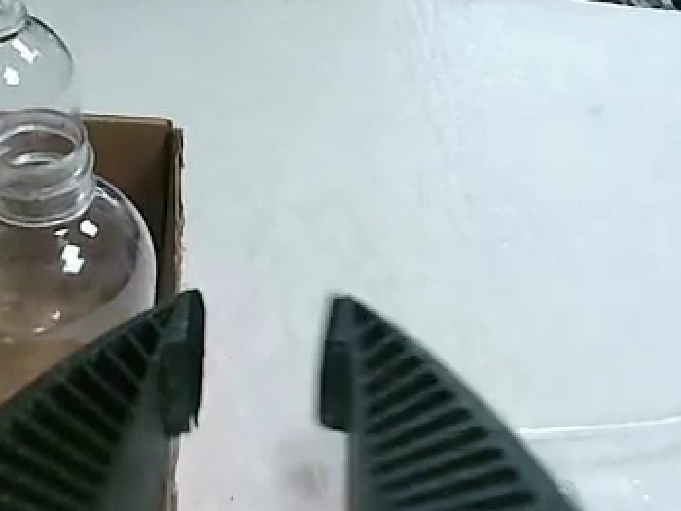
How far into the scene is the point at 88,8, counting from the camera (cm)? About 38.2 centimetres
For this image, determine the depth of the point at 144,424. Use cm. About 11.1 centimetres
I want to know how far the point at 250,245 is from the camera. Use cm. About 29.5 centimetres
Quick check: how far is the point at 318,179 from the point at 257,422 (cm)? About 10.9 centimetres
